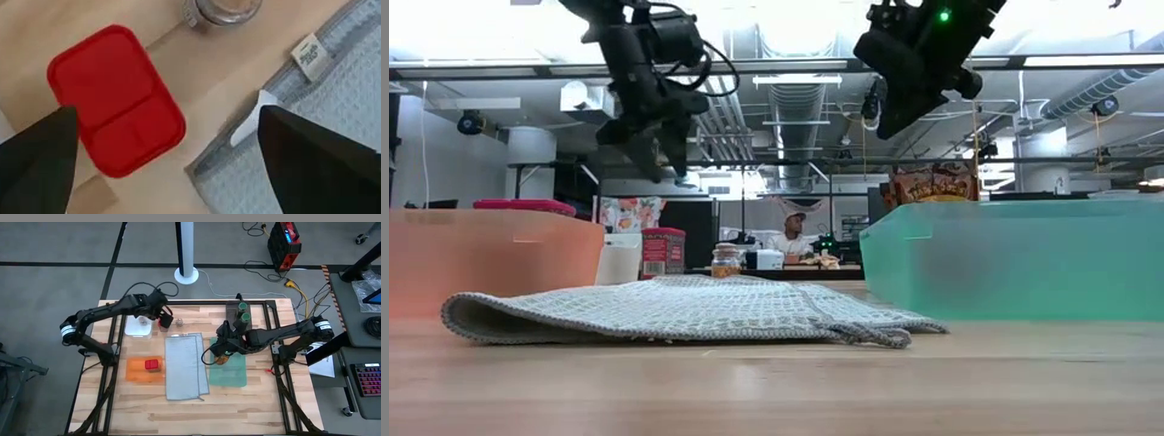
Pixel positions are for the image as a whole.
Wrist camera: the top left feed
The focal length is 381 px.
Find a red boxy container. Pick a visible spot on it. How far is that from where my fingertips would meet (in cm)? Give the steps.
Where the fingertips would meet: at (171, 120), depth ≈ 11.0 cm
Red boxy container: at (114, 98), depth ≈ 18.0 cm
Ahead = object depth − fingertip depth = 18.0 − 11.0 = 7.0 cm
Right of the fingertips ≈ -2.0 cm
Down from the fingertips ≈ 0.2 cm
Distance = √(ahead² + right² + down²) = √(7.0² + (-2.0)² + 0.2²) = 7.3 cm
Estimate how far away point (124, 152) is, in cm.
17.8
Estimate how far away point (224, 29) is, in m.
0.27
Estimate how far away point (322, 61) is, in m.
0.26
